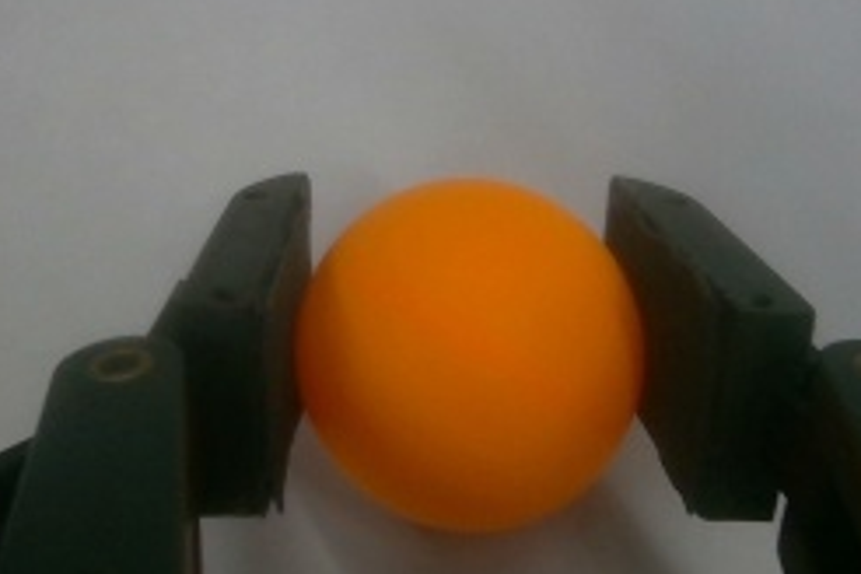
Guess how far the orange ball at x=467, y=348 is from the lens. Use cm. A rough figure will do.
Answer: 7 centimetres.
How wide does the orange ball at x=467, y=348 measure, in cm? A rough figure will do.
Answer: 3 centimetres.
